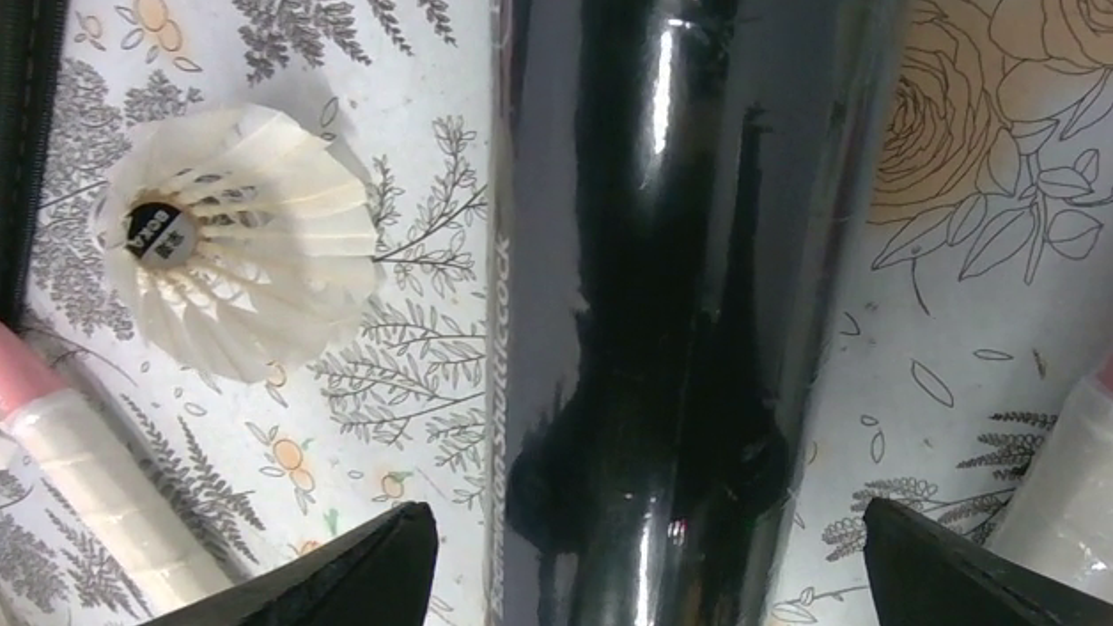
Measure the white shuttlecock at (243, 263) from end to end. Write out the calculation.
Real span ≈ 6.1 cm
Endpoints: (206, 112), (270, 370)
Apparent span = √((270 - 206)² + (370 - 112)²) = 266 px
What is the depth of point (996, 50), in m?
0.137
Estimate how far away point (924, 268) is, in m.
0.157
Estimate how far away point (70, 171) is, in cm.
24.0
